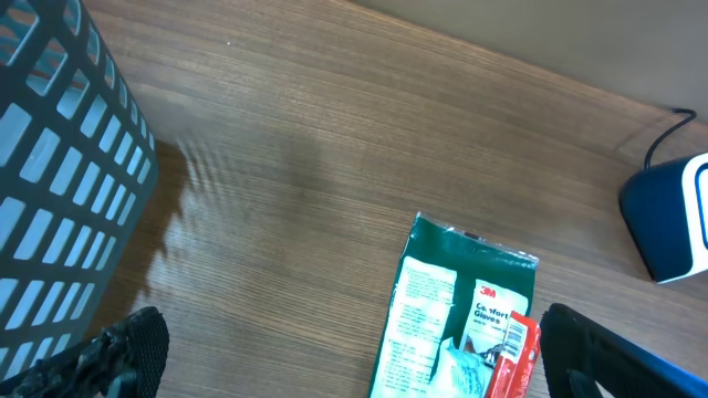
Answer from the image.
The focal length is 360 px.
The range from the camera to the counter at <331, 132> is 0.383m.
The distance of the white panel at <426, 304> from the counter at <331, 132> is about 0.199m.
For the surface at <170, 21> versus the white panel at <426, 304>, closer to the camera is the white panel at <426, 304>.
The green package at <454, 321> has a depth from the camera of 0.329m.
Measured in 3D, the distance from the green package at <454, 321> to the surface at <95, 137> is 0.312m.
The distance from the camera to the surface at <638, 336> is 0.365m.
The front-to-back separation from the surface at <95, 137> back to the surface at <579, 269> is 0.160m.
